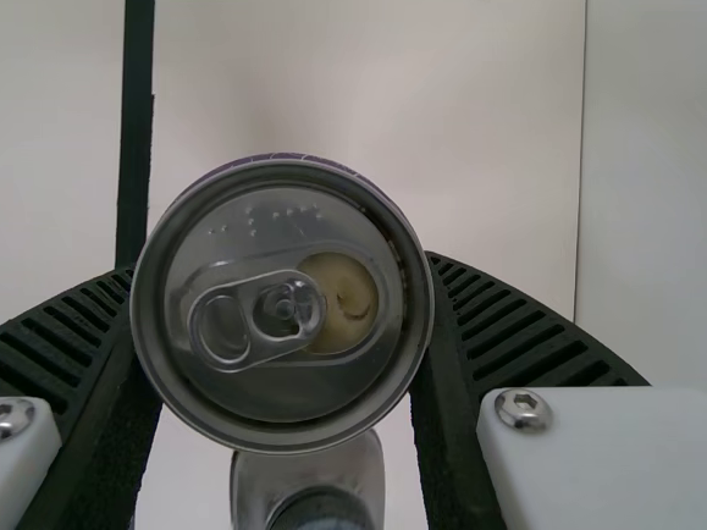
<question>Give the depth of the can relative to the camera.
(A) 2.1 cm
(B) 4.3 cm
(C) 8.9 cm</question>
<answer>(C) 8.9 cm</answer>
<question>the can, width
(A) 13.9 cm
(B) 8.7 cm
(C) 5.4 cm</question>
<answer>(C) 5.4 cm</answer>
